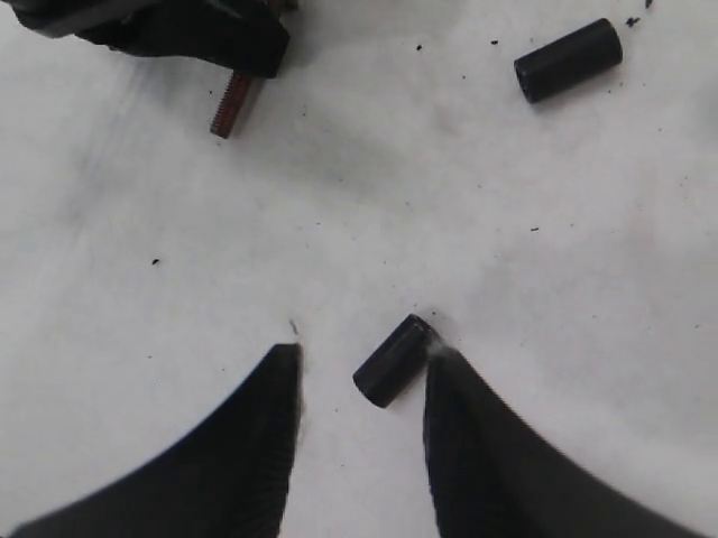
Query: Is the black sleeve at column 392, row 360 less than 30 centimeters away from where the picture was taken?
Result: Yes.
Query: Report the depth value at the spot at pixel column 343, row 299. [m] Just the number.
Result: 0.225
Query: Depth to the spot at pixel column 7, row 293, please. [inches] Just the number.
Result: 11.1
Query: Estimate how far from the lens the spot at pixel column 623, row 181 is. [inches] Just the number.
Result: 7.8
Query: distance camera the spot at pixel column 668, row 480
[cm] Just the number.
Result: 18.2
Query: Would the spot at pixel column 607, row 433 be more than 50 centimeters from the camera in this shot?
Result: No.
